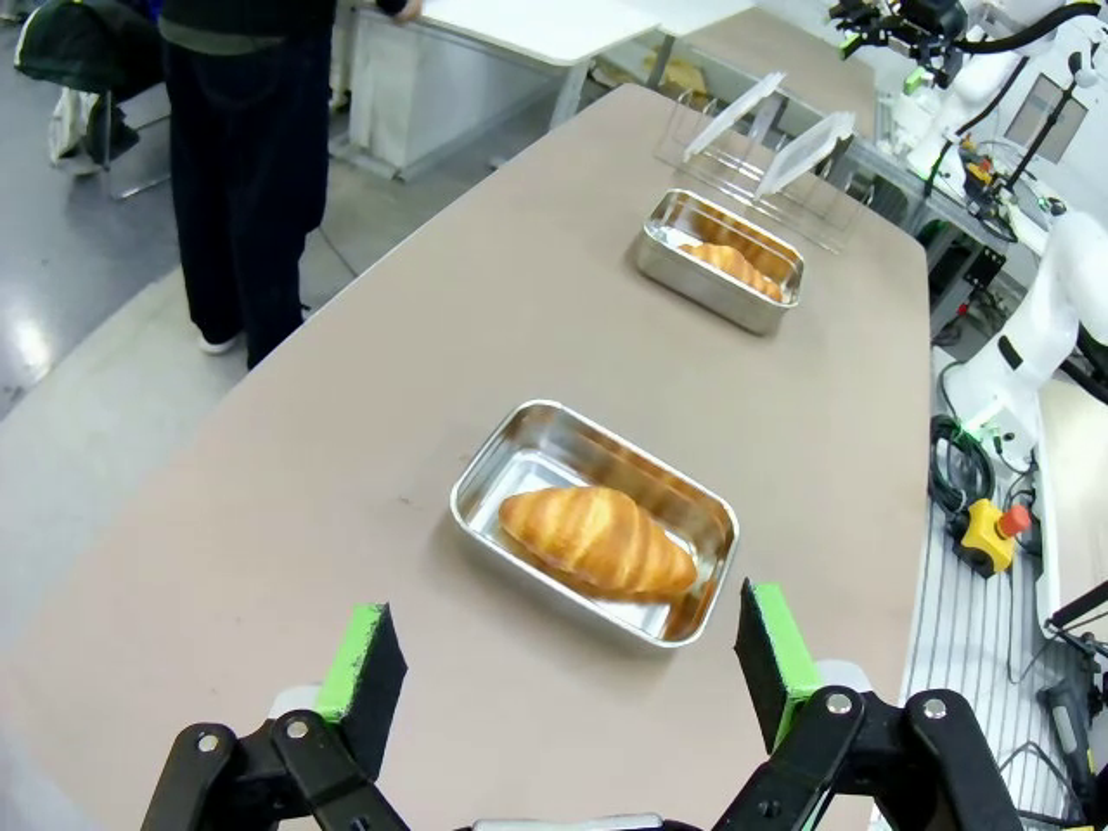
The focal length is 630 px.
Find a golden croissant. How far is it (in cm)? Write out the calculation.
Position in the image: (586, 532)
Endpoints: (521, 495), (689, 586)
Apparent span = √((689 - 521)² + (586 - 495)²) = 191 px
Physical span ≈ 13.8 cm
Depth = focal length × physical span / apparent span = 630 × 13.8 / 191 = 45.5 cm
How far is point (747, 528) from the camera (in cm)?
50.7
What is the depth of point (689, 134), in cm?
93.3
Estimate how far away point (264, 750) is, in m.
0.098
